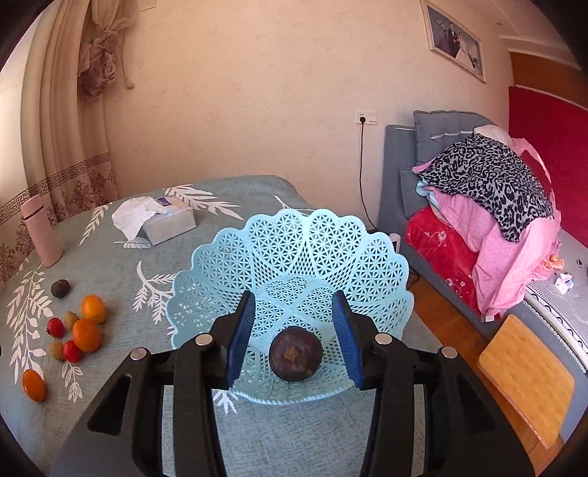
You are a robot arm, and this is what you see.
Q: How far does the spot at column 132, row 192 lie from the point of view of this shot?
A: Approximately 104 cm
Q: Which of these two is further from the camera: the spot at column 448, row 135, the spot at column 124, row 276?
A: The spot at column 448, row 135
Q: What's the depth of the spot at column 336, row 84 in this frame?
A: Approximately 110 cm
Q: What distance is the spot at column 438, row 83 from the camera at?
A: Approximately 123 cm
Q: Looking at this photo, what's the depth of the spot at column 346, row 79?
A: Approximately 109 cm
